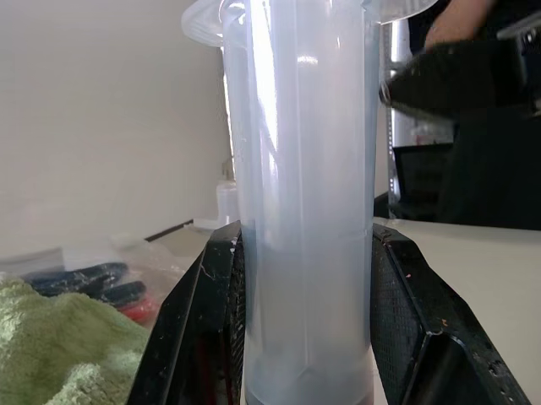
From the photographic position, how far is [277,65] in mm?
72

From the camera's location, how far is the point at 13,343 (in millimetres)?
228

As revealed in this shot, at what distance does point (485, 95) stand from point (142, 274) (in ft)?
1.187

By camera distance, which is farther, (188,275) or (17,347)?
(17,347)

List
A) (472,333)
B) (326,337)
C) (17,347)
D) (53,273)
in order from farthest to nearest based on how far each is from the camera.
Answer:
(53,273)
(17,347)
(326,337)
(472,333)

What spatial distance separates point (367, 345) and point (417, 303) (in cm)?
3.1

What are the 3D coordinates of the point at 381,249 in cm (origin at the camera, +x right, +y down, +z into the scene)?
(2.7, 1.1, 7.9)

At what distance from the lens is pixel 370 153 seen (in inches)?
3.09

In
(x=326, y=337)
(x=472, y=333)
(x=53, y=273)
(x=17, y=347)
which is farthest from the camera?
(x=53, y=273)

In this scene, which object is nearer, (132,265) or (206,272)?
(206,272)

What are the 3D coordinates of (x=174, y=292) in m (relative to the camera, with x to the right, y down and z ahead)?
(-0.019, 0.018, 0.067)

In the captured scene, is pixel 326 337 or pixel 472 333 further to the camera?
pixel 326 337

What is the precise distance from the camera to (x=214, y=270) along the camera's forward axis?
0.071 m

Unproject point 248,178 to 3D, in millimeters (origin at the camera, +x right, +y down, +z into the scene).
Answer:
(-5, -6, 82)

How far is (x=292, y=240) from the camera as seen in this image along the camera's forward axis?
0.255ft

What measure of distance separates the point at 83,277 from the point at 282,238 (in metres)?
0.331

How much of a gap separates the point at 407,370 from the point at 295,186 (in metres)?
0.043

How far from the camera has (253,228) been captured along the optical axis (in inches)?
3.27

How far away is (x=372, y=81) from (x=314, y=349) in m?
0.066

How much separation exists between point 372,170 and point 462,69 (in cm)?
7.3

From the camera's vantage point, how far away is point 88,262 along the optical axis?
1.185 ft

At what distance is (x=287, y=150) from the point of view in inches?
2.94

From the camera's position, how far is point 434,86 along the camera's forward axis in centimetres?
11.9
